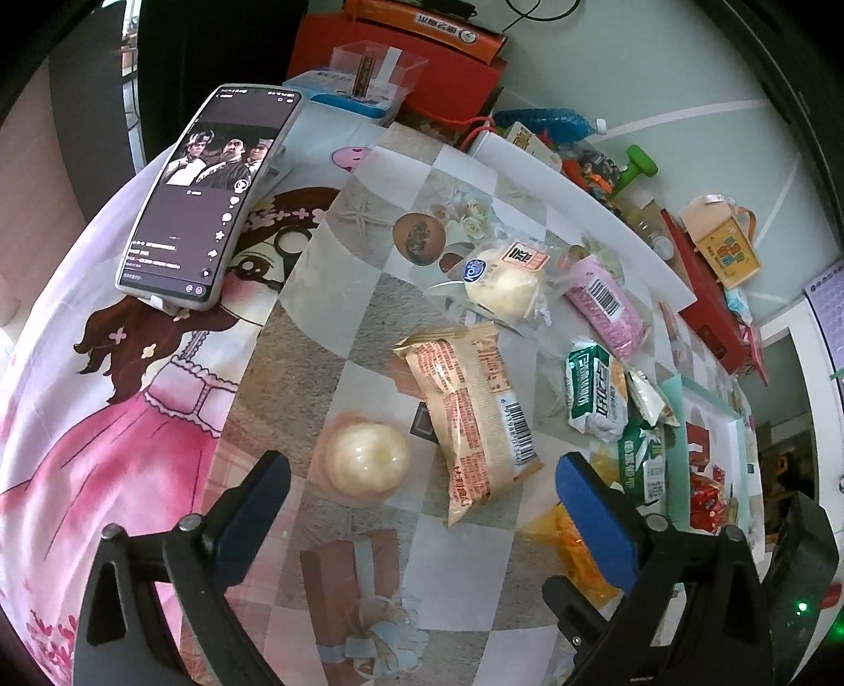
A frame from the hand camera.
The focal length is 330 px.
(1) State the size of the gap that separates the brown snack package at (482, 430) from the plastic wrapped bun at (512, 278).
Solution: Approx. 0.015m.
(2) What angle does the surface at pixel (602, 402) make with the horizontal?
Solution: Approx. 4 degrees.
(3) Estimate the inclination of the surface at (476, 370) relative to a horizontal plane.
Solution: Approx. 9 degrees.
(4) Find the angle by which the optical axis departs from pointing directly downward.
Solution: Approx. 33 degrees.
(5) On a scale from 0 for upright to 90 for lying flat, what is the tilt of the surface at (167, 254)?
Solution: Approx. 70 degrees.
